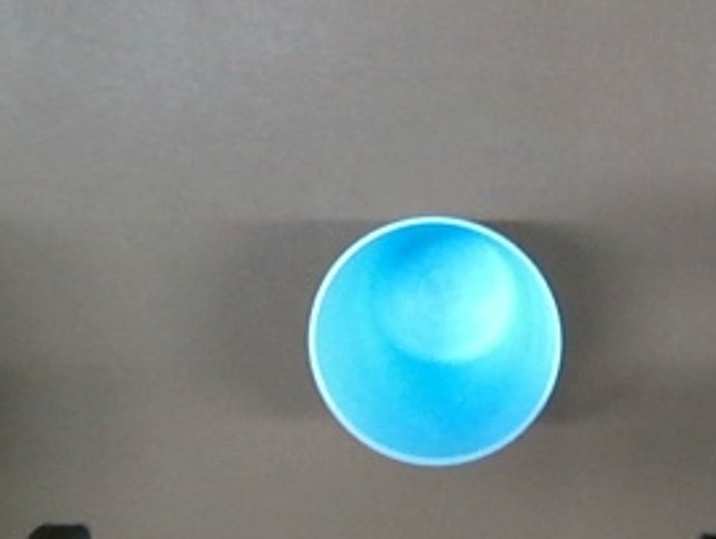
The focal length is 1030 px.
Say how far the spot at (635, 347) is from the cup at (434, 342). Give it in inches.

The real-world distance between the spot at (635, 347) and the cup at (434, 342) is approximately 3.0 inches.

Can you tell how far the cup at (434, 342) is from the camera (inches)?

In this image, the depth of the cup at (434, 342) is roughly 15.6 inches.

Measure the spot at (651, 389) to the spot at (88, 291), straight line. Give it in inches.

The straight-line distance between the spot at (651, 389) and the spot at (88, 291) is 8.7 inches.

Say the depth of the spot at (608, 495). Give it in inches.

The distance between the lens and the spot at (608, 495) is 15.7 inches.

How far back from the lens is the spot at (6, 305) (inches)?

The camera's distance to the spot at (6, 305) comes out to 16.4 inches.

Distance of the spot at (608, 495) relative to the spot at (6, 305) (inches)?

The actual distance between the spot at (6, 305) and the spot at (608, 495) is close to 9.7 inches.

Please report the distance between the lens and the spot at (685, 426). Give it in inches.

Measured from the camera, the spot at (685, 426) is 15.4 inches away.

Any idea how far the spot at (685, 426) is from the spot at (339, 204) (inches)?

The distance separating the spot at (685, 426) and the spot at (339, 204) is roughly 6.3 inches.

